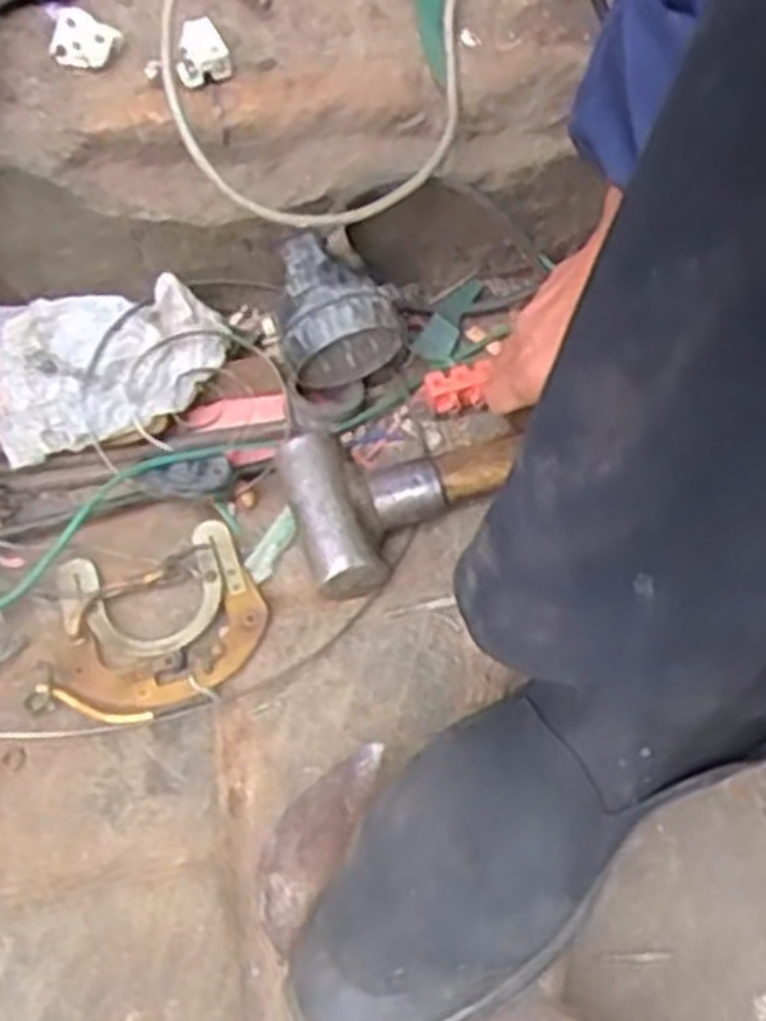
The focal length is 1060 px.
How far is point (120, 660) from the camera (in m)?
0.555
